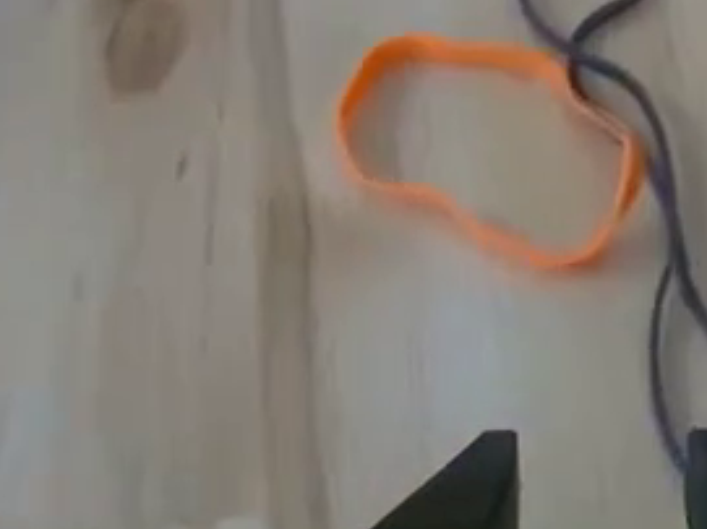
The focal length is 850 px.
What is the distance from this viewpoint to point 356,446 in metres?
0.155

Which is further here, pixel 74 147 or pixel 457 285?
pixel 74 147

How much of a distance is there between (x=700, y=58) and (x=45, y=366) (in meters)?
0.148

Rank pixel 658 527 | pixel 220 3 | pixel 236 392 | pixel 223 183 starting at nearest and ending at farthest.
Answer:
1. pixel 658 527
2. pixel 236 392
3. pixel 223 183
4. pixel 220 3

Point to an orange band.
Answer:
[476,160]

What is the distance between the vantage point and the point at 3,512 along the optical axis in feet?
0.529

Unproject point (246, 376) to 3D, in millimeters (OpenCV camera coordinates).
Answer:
(-19, 21, 165)

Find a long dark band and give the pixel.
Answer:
[674, 264]

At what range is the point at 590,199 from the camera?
0.169m

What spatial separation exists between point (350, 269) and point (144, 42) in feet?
0.241

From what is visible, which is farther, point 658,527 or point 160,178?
point 160,178

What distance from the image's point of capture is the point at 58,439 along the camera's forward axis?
0.543 feet

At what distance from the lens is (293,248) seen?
0.175m

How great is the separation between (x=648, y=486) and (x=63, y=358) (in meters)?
0.111

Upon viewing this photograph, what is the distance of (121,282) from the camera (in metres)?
0.177

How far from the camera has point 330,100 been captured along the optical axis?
0.189 metres

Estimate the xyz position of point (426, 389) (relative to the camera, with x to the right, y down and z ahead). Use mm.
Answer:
(14, 23, 158)

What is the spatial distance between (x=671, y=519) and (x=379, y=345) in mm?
63

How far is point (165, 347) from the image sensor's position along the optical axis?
170 mm
